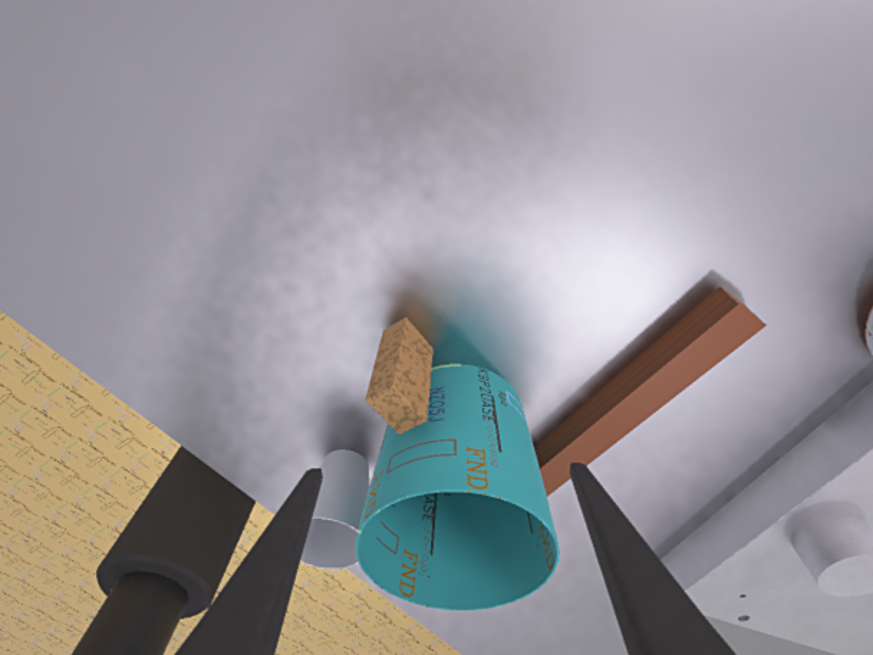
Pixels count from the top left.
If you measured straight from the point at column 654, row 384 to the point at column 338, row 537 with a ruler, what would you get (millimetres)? 210
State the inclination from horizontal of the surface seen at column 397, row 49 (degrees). 0
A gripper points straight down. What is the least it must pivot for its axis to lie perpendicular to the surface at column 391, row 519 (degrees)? 86
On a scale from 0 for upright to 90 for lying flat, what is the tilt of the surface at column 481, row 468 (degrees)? 3
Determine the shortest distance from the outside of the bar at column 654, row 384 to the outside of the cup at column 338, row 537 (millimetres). 68
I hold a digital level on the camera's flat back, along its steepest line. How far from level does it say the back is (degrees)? 34
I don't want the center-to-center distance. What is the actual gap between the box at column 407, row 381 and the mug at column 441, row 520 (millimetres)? 6
